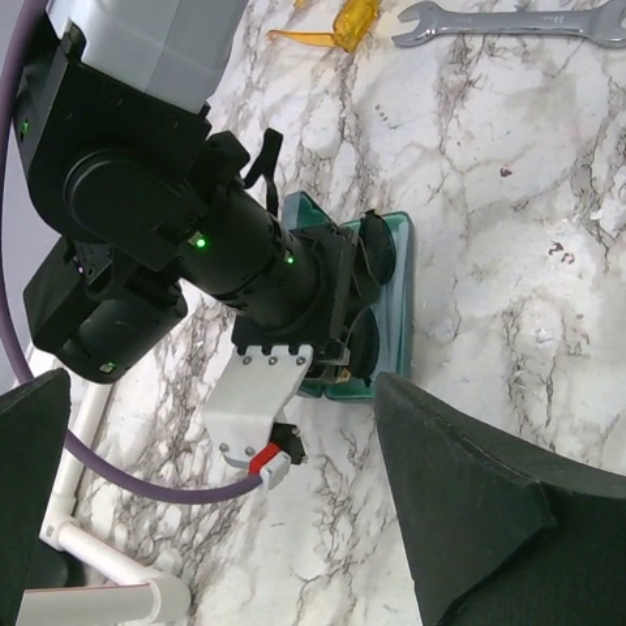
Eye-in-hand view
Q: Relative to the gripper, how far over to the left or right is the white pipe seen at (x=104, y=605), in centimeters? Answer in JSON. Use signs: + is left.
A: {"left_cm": 9.4}
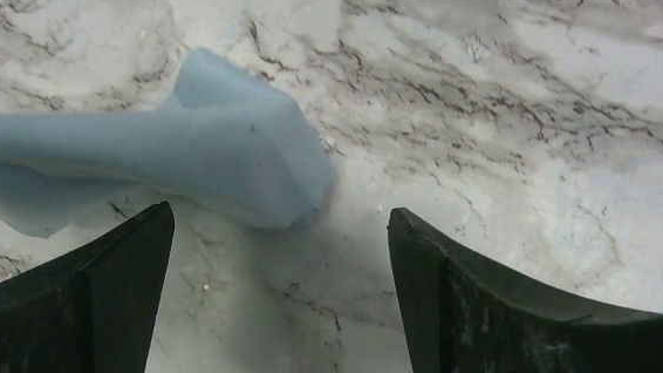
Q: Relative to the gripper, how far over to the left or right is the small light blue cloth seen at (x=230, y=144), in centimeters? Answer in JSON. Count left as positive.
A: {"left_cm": 1.2}
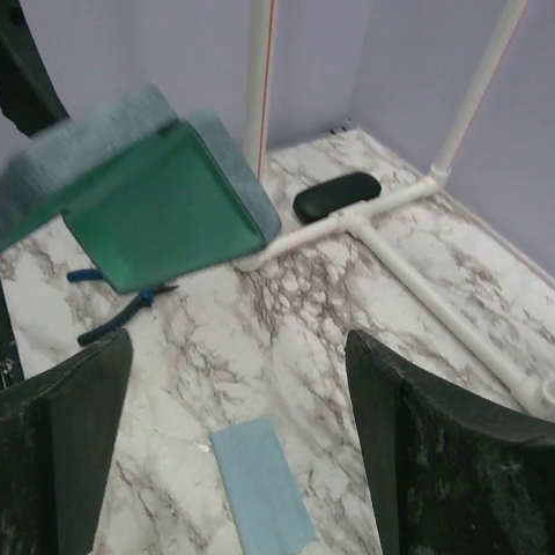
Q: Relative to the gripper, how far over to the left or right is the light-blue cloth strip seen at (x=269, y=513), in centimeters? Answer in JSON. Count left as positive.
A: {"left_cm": -2.1}
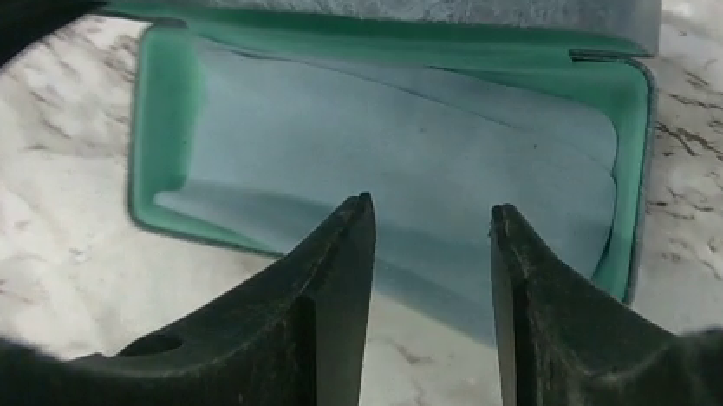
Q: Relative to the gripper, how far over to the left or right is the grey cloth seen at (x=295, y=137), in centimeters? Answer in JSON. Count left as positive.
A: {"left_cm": 4.5}
